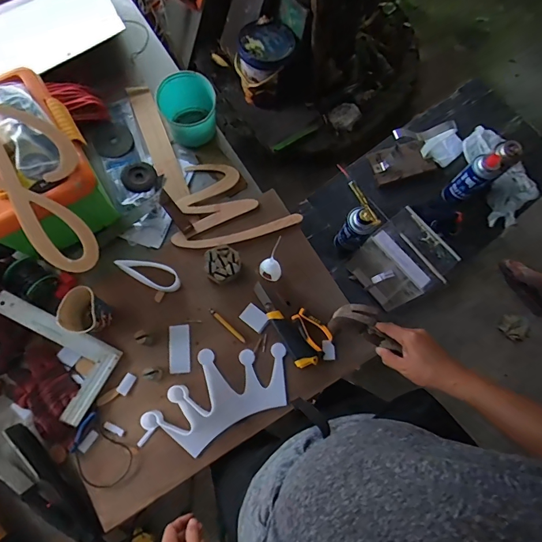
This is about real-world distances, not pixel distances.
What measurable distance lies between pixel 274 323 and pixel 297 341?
5.6cm

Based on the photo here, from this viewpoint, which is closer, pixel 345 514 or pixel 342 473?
pixel 345 514

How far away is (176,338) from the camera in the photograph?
2.461ft

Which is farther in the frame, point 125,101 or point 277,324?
point 125,101

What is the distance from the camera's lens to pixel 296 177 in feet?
5.046

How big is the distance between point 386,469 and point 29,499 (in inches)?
25.15

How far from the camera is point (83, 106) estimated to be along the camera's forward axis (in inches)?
33.55

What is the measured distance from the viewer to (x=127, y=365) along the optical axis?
74.1 centimetres

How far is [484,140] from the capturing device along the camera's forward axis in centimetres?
105.9

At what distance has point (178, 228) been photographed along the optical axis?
0.812 meters

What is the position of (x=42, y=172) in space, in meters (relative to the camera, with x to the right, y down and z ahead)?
(-0.383, -0.165, 0.641)

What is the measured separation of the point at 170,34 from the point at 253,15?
1.304 feet

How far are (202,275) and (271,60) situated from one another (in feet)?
3.284

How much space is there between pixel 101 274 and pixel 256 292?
318mm

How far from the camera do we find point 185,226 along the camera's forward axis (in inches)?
31.84

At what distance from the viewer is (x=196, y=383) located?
2.390 feet

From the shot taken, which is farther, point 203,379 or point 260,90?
point 260,90

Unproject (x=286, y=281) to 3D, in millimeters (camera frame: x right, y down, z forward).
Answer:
(33, 21, 799)

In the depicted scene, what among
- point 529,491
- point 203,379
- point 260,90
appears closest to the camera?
point 529,491

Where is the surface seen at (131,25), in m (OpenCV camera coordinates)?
(-0.339, -0.595, 0.925)

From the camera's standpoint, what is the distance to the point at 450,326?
1503 millimetres

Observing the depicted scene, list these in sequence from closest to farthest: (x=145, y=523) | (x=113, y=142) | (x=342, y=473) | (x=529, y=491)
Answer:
(x=529, y=491)
(x=342, y=473)
(x=113, y=142)
(x=145, y=523)

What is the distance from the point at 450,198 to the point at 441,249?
30.2cm
